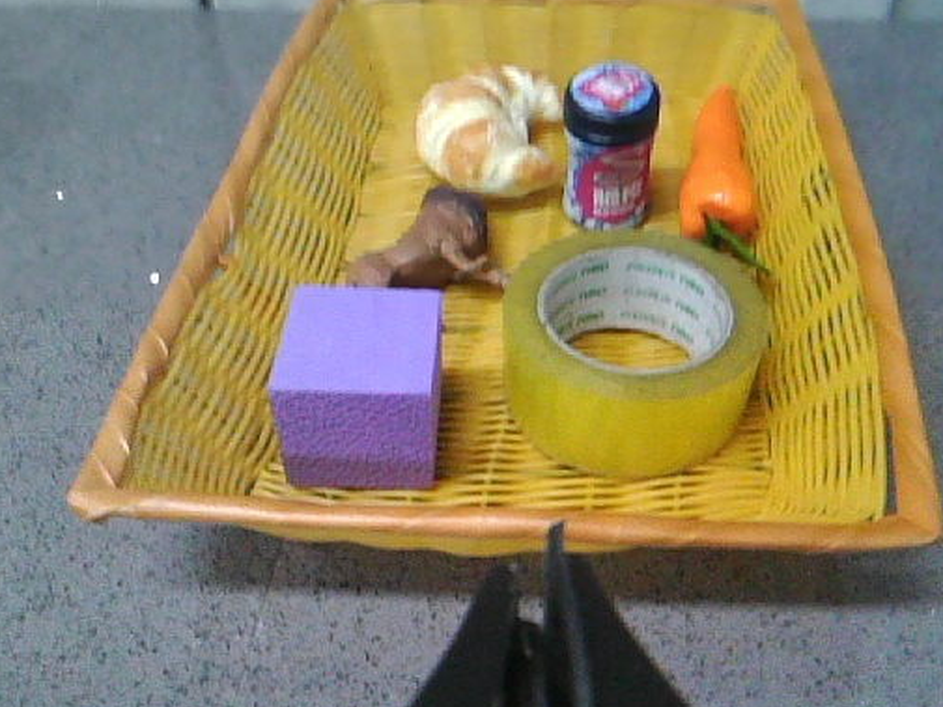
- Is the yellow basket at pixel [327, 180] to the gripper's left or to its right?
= left
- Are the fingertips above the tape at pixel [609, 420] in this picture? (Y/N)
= N
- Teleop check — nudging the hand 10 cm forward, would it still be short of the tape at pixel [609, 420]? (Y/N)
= Y
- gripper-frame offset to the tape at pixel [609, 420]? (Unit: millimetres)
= right by 29, then down by 68, then forward by 230
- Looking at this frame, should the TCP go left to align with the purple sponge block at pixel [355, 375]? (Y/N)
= Y
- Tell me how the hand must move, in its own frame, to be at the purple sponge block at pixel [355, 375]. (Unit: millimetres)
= left by 66, then down by 45, then forward by 217
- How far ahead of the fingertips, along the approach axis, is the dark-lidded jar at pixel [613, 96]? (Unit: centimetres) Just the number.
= 37.4
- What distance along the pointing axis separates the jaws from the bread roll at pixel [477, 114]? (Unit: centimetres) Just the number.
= 41.7
